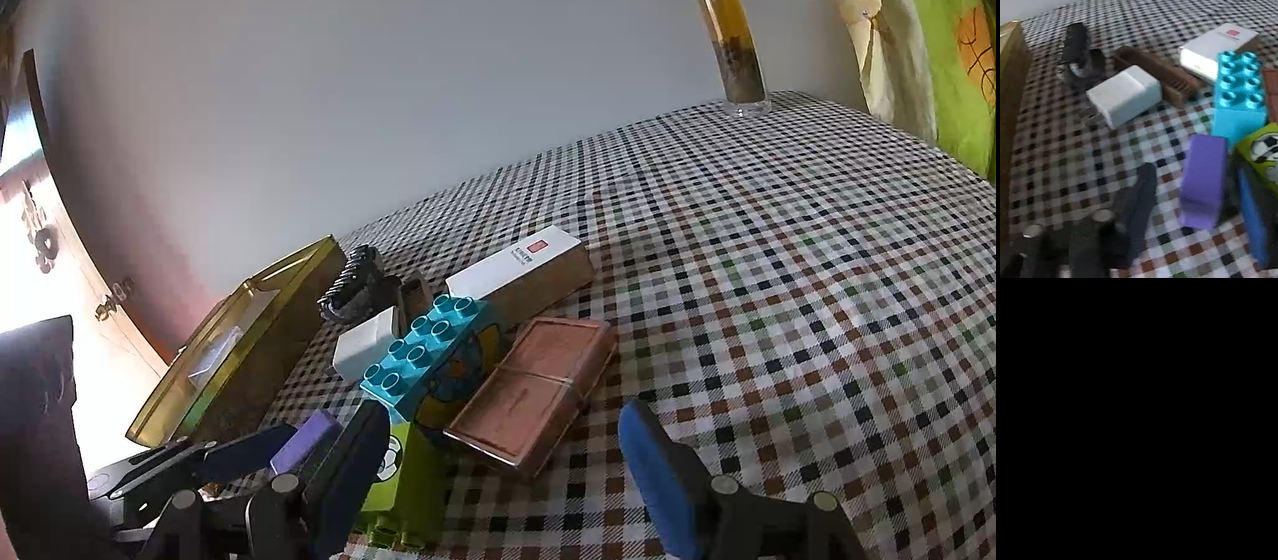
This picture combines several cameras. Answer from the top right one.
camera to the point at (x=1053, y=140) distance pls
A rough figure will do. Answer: 18 centimetres
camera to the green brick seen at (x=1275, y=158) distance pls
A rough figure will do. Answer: 11 centimetres
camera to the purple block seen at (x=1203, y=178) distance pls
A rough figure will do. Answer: 10 centimetres
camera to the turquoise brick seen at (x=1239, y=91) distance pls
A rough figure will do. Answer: 13 centimetres
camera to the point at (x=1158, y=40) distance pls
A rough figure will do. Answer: 25 centimetres
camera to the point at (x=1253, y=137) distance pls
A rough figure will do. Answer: 12 centimetres
